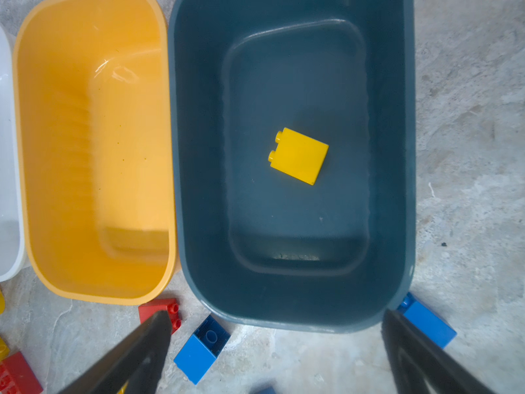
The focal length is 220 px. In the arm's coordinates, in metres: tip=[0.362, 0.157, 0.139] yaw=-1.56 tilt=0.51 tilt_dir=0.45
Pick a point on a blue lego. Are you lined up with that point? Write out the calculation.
Blue lego: pixel (198, 355)
Spot straight below the gripper: (303, 250)
Error right in the picture ≈ -0.099 m
Error up in the picture ≈ -0.094 m
Picture right, in the arm's axes = (cos(yaw), sin(yaw)) = (cos(-1.56), sin(-1.56)) = (0.011, -1.000)
Picture up, in the arm's axes = (-sin(yaw), cos(yaw)) = (1.000, 0.011)
Move = error right · picture right + error up · picture up = -0.099 · (0.011, -1.000) + (-0.094) · (1.000, 0.011) = (-0.095, 0.098) m
New position = tip + move = (0.362, 0.157) + (-0.095, 0.098) = (0.267, 0.255) m
Distance to move = √((-0.095)² + 0.098²) = 0.136 m
Lined up (within 0.02 m)? 0.136 ≥ 0.02, so no
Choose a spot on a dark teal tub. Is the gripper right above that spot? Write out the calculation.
Dark teal tub: pixel (296, 255)
Spot straight below the gripper: (303, 250)
Error right in the picture ≈ -0.008 m
Error up in the picture ≈ -0.005 m
Picture right, in the arm's axes = (cos(yaw), sin(yaw)) = (cos(-1.56), sin(-1.56)) = (0.011, -1.000)
Picture up, in the arm's axes = (-sin(yaw), cos(yaw)) = (1.000, 0.011)
Move = error right · picture right + error up · picture up = -0.008 · (0.011, -1.000) + (-0.005) · (1.000, 0.011) = (-0.005, 0.008) m
New position = tip + move = (0.362, 0.157) + (-0.005, 0.008) = (0.357, 0.165) m
Distance to move = √((-0.005)² + 0.008²) = 0.009 m
Lined up (within 0.02 m)? 0.009 < 0.02, so yes
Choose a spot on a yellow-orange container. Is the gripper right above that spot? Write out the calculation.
Yellow-orange container: pixel (90, 55)
Spot straight below the gripper: (303, 250)
Error right in the picture ≈ -0.225 m
Error up in the picture ≈ 0.190 m
Picture right, in the arm's axes = (cos(yaw), sin(yaw)) = (cos(-1.56), sin(-1.56)) = (0.011, -1.000)
Picture up, in the arm's axes = (-sin(yaw), cos(yaw)) = (1.000, 0.011)
Move = error right · picture right + error up · picture up = -0.225 · (0.011, -1.000) + 0.190 · (1.000, 0.011) = (0.188, 0.227) m
New position = tip + move = (0.362, 0.157) + (0.188, 0.227) = (0.550, 0.384) m
Distance to move = √(0.188² + 0.227²) = 0.295 m
Lined up (within 0.02 m)? 0.295 ≥ 0.02, so no
